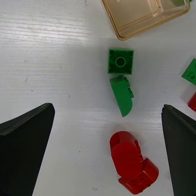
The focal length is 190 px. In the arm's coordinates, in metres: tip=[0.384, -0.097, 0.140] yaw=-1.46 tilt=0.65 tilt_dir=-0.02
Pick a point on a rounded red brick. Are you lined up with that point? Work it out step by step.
Rounded red brick: at (129, 162)
Where the gripper would land if it went straight down: (99, 78)
Offset right in the picture ~ 0.041 m
Offset up in the picture ~ -0.117 m
Picture right, in the arm's axes = (cos(yaw), sin(yaw)) = (cos(-1.46), sin(-1.46)) = (0.111, -0.994)
Picture up, in the arm's axes = (-sin(yaw), cos(yaw)) = (0.994, 0.111)
Move = offset right * picture right + offset up * picture up = 0.041 * (0.111, -0.994) + (-0.117) * (0.994, 0.111) = (-0.112, -0.054) m
New position = tip + move = (0.384, -0.097) + (-0.112, -0.054) = (0.272, -0.151) m
Distance to move = sqrt((-0.112)**2 + (-0.054)**2) = 0.124 m
Lined up (within 0.02 m)? 0.124 >= 0.02, so no
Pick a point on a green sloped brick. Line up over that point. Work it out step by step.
Green sloped brick: at (123, 94)
Where the gripper would land if it went straight down: (99, 78)
Offset right in the picture ~ 0.029 m
Offset up in the picture ~ -0.015 m
Picture right, in the arm's axes = (cos(yaw), sin(yaw)) = (cos(-1.46), sin(-1.46)) = (0.111, -0.994)
Picture up, in the arm's axes = (-sin(yaw), cos(yaw)) = (0.994, 0.111)
Move = offset right * picture right + offset up * picture up = 0.029 * (0.111, -0.994) + (-0.015) * (0.994, 0.111) = (-0.012, -0.030) m
New position = tip + move = (0.384, -0.097) + (-0.012, -0.030) = (0.372, -0.127) m
Distance to move = sqrt((-0.012)**2 + (-0.030)**2) = 0.032 m
Already lined up (within 0.02 m)? 0.032 >= 0.02, so no
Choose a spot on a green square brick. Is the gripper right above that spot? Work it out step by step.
Green square brick: at (120, 61)
Where the gripper would land if it went straight down: (99, 78)
Offset right in the picture ~ 0.027 m
Offset up in the picture ~ 0.026 m
Picture right, in the arm's axes = (cos(yaw), sin(yaw)) = (cos(-1.46), sin(-1.46)) = (0.111, -0.994)
Picture up, in the arm's axes = (-sin(yaw), cos(yaw)) = (0.994, 0.111)
Move = offset right * picture right + offset up * picture up = 0.027 * (0.111, -0.994) + 0.026 * (0.994, 0.111) = (0.029, -0.024) m
New position = tip + move = (0.384, -0.097) + (0.029, -0.024) = (0.413, -0.121) m
Distance to move = sqrt(0.029**2 + (-0.024)**2) = 0.038 m
Lined up (within 0.02 m)? 0.038 >= 0.02, so no
